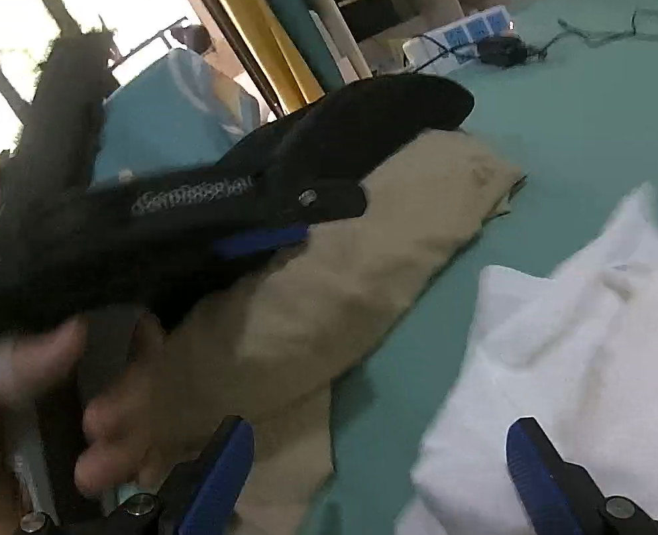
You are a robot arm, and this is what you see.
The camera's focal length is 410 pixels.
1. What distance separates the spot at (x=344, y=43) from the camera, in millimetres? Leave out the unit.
1318
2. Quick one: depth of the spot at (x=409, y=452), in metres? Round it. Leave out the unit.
0.18
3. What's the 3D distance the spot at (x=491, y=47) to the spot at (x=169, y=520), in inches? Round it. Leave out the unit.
25
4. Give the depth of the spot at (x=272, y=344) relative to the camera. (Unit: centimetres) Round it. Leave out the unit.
20
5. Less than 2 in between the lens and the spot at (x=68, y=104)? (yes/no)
No.
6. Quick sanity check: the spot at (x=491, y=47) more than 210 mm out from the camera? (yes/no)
Yes.
